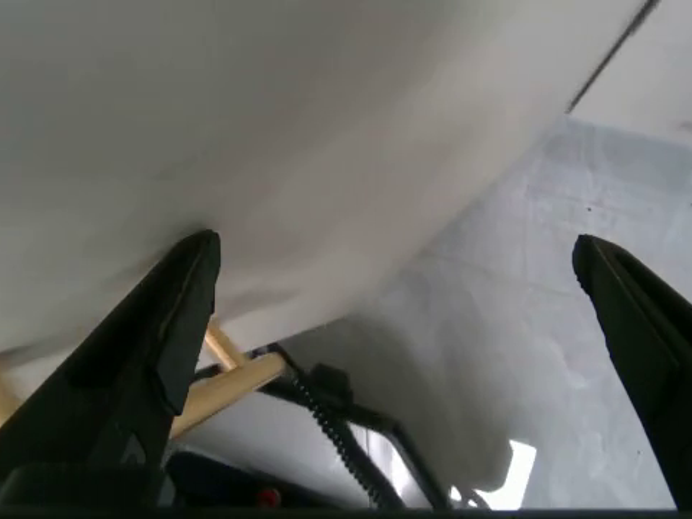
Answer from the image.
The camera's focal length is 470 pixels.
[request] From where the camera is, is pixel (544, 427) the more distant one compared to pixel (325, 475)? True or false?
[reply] True.
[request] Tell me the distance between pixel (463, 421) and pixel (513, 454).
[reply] The direct distance between pixel (463, 421) and pixel (513, 454) works out to 0.091 m.
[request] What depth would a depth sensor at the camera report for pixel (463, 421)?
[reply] In this image, the depth of pixel (463, 421) is roughly 0.748 m.
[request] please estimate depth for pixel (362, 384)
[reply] The camera is separated from pixel (362, 384) by 0.787 m.
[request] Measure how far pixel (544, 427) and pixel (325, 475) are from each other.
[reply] Between pixel (544, 427) and pixel (325, 475), the distance is 0.377 m.
